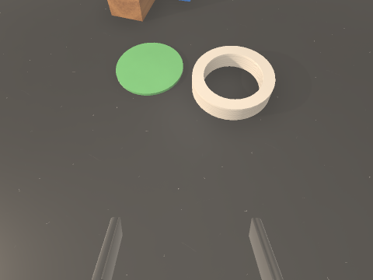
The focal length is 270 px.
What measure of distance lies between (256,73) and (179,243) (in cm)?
23.9

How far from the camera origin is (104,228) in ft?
0.928

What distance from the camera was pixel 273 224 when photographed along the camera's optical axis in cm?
28.3

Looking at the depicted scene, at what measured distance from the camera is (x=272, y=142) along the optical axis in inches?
12.94

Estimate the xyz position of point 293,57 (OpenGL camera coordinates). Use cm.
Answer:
(15.5, 11.9, -39.2)

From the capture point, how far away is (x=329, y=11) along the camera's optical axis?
436 mm

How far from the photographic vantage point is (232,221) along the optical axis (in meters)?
0.285

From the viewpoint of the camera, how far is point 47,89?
14.61 inches

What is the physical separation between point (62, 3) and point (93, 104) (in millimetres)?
233

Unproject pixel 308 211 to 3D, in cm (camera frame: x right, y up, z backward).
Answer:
(12.9, -7.5, -28.9)

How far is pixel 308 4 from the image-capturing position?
17.56 inches

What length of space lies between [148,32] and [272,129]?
0.244 meters

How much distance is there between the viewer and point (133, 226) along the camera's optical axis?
0.283 m

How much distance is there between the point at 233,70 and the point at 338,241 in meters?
0.243

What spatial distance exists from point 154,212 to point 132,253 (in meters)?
0.046

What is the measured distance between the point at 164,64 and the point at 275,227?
0.255 meters

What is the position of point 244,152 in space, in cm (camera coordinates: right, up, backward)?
(6.9, -1.5, -32.2)

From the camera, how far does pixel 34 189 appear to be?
30.3 centimetres

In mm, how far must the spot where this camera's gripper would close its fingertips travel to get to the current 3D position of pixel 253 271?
170
